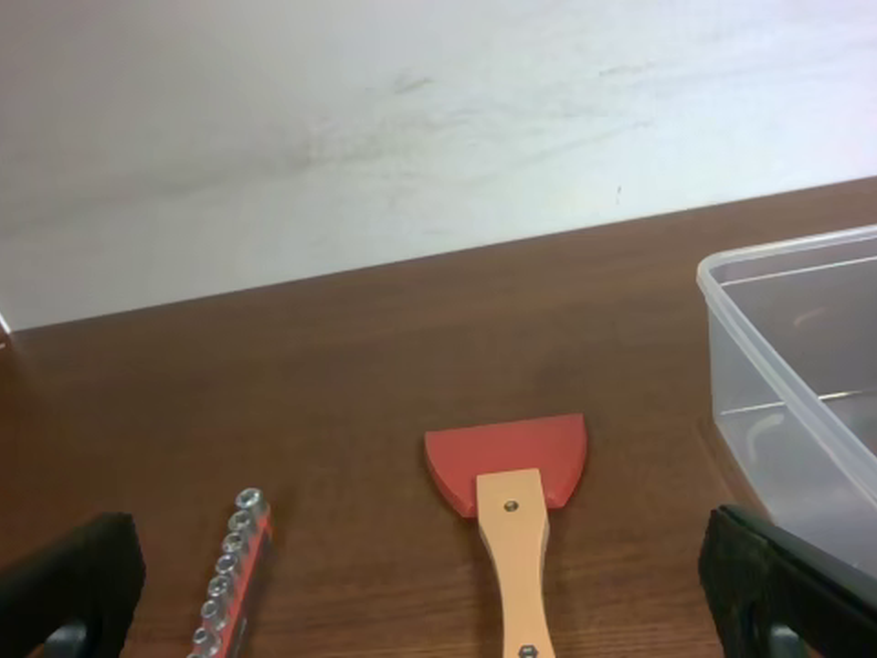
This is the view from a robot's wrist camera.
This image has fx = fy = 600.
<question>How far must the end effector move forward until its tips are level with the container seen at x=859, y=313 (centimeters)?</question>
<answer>20.7 cm ahead.</answer>
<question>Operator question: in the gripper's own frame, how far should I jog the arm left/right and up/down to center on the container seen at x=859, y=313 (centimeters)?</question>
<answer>Go 22.5 cm right and 5.4 cm down.</answer>
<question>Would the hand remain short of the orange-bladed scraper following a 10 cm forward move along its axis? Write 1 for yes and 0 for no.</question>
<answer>1</answer>
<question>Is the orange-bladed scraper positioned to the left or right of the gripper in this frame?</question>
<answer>Right, as far as I can tell.</answer>
